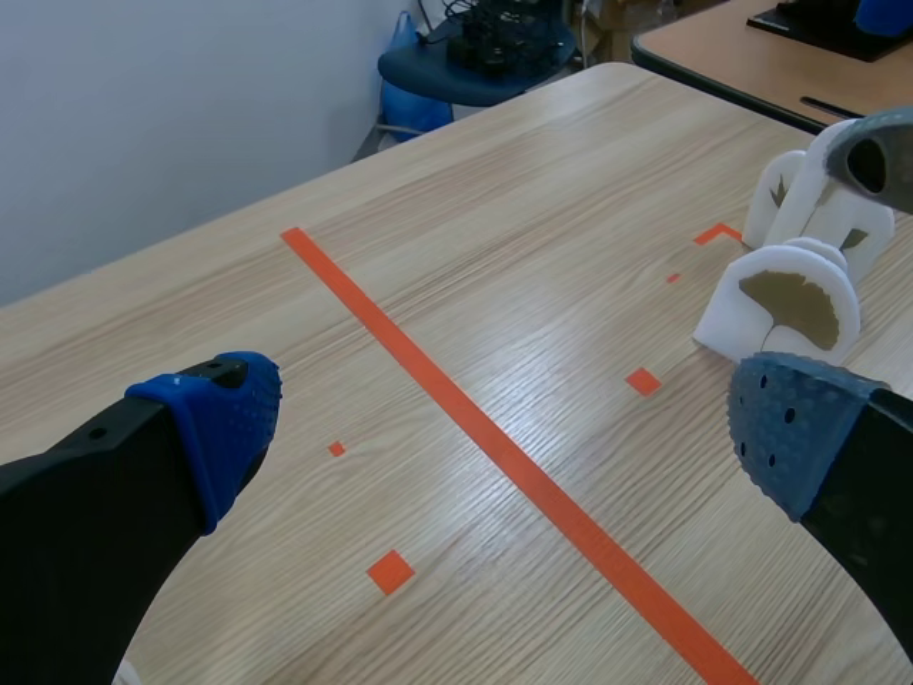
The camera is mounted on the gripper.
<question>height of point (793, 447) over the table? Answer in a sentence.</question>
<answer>Its height is 23.8cm.</answer>
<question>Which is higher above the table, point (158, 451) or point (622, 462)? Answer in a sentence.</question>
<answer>It's point (158, 451).</answer>
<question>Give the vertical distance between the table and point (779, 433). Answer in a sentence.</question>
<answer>It's 23.7cm up.</answer>
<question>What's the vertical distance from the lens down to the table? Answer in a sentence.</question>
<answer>It's 32.1cm up.</answer>
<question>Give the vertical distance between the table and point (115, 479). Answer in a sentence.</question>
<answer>It's 25.4cm up.</answer>
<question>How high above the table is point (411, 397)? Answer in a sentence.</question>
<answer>It's 0.0cm up.</answer>
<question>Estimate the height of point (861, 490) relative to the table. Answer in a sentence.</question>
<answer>It's 24.4cm up.</answer>
